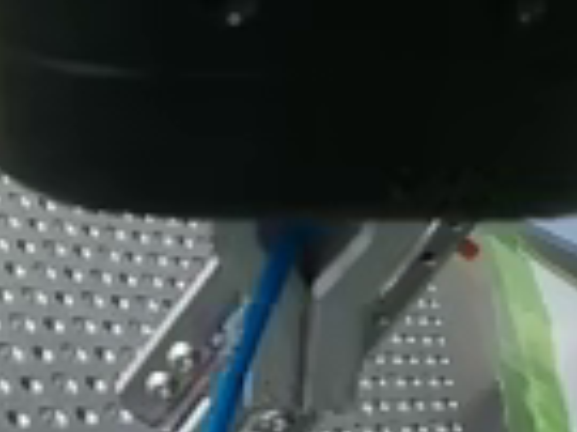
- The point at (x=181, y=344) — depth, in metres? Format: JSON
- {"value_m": 0.216}
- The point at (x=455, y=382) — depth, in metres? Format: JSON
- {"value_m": 0.602}
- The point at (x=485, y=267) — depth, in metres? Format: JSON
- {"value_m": 0.781}
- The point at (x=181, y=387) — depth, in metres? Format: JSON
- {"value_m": 0.220}
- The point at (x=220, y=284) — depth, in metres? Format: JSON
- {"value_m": 0.209}
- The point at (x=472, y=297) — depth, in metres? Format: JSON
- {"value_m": 0.716}
